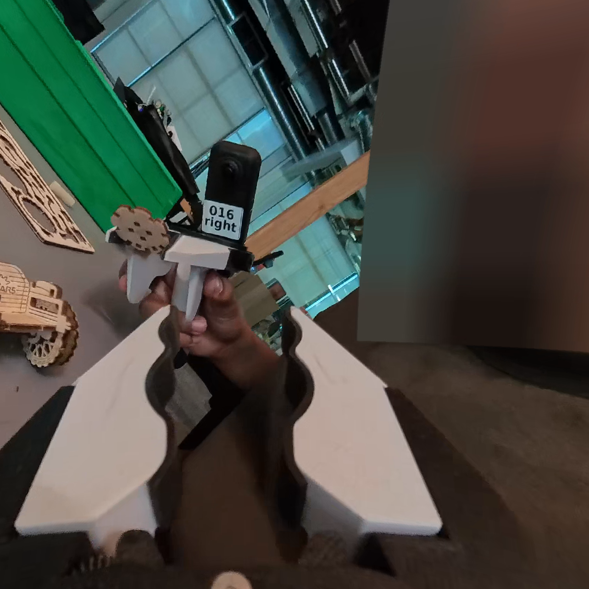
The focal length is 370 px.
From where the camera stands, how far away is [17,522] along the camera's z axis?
0.051 meters

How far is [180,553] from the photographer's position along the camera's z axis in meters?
0.199

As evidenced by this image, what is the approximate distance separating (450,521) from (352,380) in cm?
3.9

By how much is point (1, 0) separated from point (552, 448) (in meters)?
0.562

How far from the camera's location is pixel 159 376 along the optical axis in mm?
92

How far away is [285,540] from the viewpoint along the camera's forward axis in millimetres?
205

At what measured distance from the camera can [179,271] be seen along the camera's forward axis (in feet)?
0.990

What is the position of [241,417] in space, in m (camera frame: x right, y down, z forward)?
(-0.048, 0.108, 0.302)

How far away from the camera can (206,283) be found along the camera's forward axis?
27.1 centimetres

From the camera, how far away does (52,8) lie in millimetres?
361

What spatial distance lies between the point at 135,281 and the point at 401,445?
0.228m

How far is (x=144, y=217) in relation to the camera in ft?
0.630

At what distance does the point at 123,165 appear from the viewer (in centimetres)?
40.9

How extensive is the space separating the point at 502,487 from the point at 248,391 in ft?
0.777

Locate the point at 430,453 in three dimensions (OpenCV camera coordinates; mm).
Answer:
(27, 33, 77)

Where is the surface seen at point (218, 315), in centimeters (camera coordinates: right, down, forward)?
(-7.0, 2.1, 31.8)
